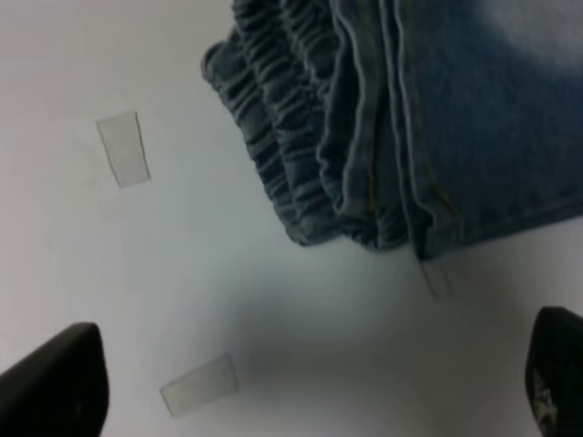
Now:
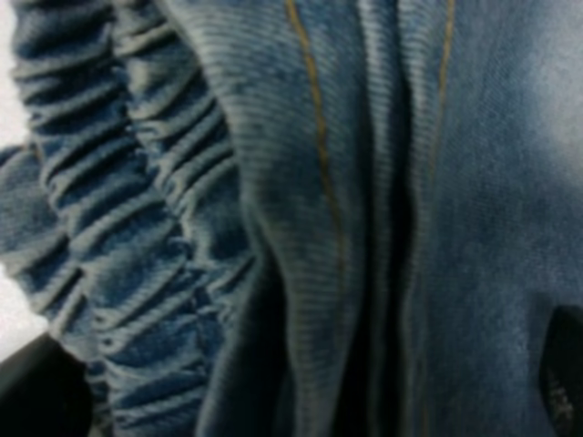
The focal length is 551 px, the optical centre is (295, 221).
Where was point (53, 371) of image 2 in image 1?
on the gripper
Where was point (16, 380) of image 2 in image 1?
on the gripper
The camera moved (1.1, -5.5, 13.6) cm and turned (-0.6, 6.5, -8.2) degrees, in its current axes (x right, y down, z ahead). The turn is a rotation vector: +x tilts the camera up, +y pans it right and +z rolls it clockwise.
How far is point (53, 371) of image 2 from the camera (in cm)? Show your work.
In image 1: it moves with the camera, so can't triangulate
Estimated depth ≈ 10.3 cm
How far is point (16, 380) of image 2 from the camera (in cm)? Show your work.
In image 1: it moves with the camera, so can't triangulate
Estimated depth ≈ 9.7 cm
